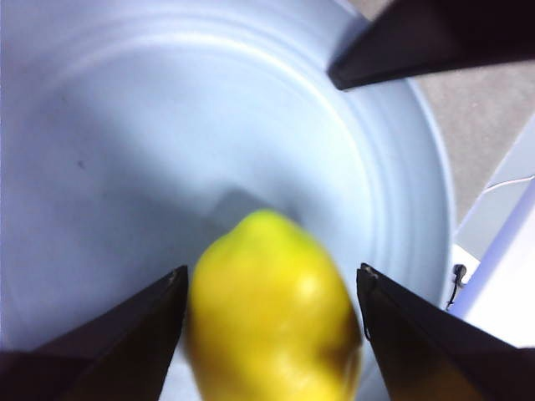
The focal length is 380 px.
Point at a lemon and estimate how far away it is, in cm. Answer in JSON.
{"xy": [272, 314], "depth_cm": 10.8}
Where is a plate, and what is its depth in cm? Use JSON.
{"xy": [150, 142], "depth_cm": 17.4}
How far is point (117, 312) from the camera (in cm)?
9.7
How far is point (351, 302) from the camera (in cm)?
12.5
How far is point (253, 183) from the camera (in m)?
0.19
